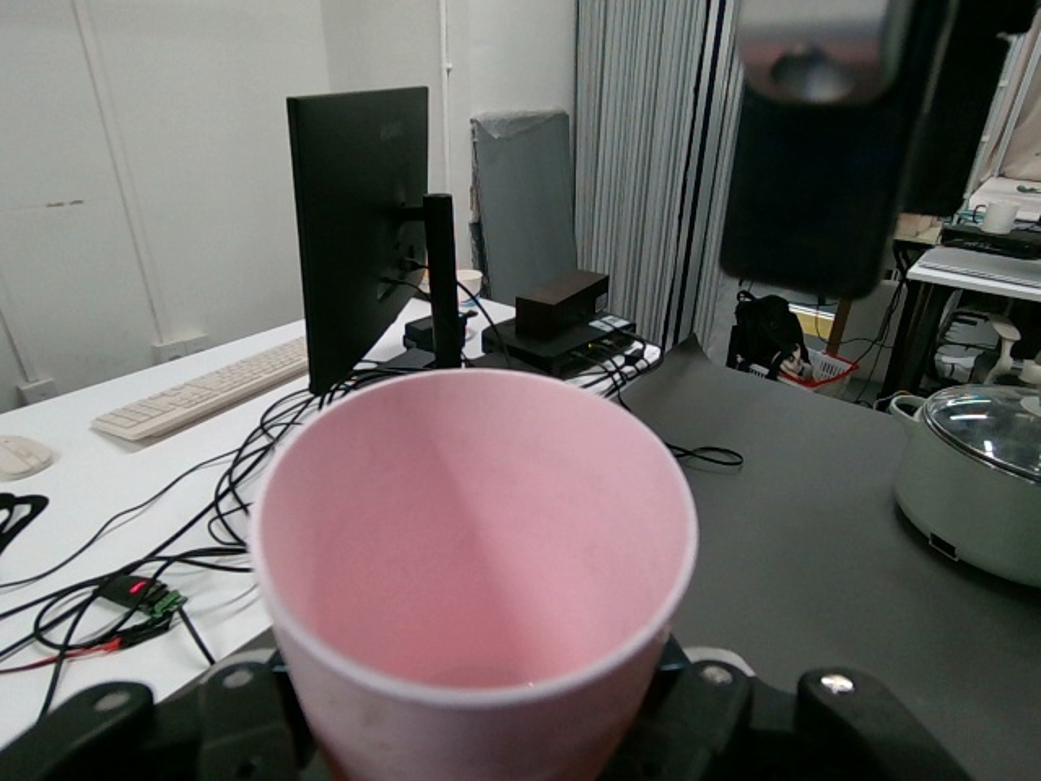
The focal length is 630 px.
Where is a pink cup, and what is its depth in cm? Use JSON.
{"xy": [475, 536], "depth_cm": 15.2}
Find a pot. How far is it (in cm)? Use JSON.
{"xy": [970, 467], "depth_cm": 66.0}
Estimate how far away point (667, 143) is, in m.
2.22
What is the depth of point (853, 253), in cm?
14.9
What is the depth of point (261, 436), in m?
0.93
